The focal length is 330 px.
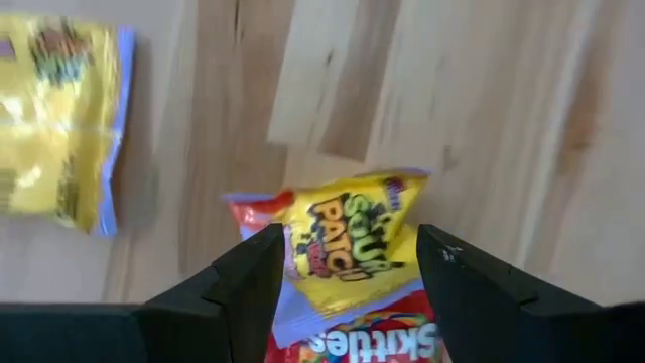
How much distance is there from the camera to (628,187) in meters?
0.156

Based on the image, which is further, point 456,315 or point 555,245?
point 555,245

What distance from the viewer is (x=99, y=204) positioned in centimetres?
13.3

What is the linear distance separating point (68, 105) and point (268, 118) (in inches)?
3.04

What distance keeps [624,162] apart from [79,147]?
0.793 feet

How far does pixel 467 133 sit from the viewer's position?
0.148 meters

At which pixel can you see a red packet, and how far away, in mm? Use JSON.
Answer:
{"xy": [378, 338], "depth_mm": 135}

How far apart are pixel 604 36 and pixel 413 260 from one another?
139 mm

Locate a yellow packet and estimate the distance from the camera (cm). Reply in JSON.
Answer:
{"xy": [348, 237], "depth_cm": 12.2}

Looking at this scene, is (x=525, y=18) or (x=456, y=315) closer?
(x=456, y=315)

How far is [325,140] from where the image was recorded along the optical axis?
14.3cm

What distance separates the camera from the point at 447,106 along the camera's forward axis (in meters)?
0.146

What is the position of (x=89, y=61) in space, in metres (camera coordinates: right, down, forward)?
(-0.094, -0.049, 0.129)

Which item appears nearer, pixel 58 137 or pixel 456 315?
pixel 456 315

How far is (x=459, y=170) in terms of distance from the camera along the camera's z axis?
14.9 centimetres

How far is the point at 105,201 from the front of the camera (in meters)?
0.134

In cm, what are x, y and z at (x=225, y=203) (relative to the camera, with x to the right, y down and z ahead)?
(-4.3, 0.8, 14.2)

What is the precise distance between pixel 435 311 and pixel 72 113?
0.148 meters

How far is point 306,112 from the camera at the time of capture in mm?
141
